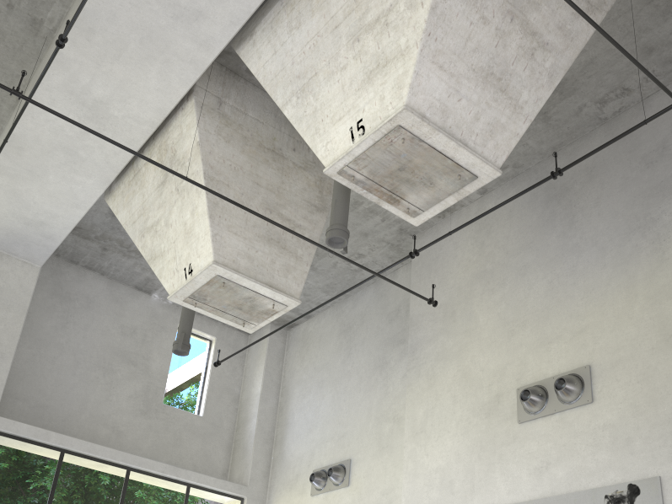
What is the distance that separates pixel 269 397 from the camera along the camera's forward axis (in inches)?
563

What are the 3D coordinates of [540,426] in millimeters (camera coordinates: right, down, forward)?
(2388, 2031, 8486)

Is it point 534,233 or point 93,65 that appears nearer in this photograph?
point 93,65

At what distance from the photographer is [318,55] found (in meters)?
7.30

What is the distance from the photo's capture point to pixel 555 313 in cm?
908

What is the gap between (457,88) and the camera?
6459mm

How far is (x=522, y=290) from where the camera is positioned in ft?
31.8

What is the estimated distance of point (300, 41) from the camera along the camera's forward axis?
24.8 feet

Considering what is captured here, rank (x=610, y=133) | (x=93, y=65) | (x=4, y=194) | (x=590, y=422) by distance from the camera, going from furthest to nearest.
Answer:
(x=4, y=194) → (x=610, y=133) → (x=93, y=65) → (x=590, y=422)

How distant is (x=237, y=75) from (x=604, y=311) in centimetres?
530

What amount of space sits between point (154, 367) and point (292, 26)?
818 cm

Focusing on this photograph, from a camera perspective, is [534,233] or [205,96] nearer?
[205,96]

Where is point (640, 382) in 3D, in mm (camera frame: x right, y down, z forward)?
(3193, 1366, 7724)

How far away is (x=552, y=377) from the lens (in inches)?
340

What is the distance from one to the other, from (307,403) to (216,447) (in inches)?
82.0

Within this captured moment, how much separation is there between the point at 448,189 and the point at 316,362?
752 cm

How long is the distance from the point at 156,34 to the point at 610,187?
557 cm

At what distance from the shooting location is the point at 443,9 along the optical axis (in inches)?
246

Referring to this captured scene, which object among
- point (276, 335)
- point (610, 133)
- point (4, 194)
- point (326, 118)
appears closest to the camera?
point (326, 118)

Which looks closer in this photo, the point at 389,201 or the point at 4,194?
the point at 389,201

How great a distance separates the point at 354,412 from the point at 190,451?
351 centimetres

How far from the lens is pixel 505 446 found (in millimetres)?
8776

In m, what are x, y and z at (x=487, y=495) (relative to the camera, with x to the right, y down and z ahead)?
(1.83, 2.92, 8.66)
